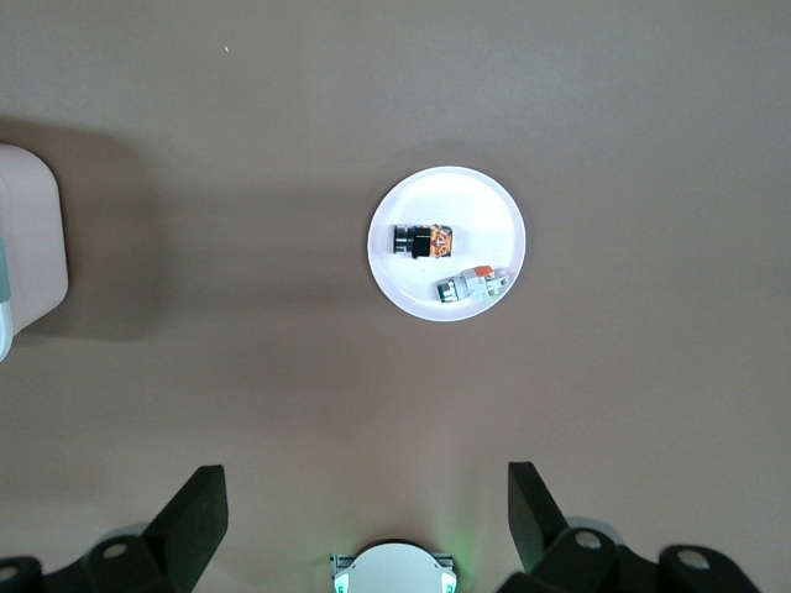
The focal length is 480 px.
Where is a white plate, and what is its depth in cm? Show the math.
Pixel: (460, 198)
Edge pixels: (368, 243), (525, 243)
Size in pixels = 525 − 368 = 157 px
True size ≈ 18.5 cm
Distance from the camera = focal length × true size / size in pixels = 480 × 18.5 / 157 = 56.6 cm
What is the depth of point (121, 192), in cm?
55.5
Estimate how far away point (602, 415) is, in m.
0.653
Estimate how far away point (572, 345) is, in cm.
61.9
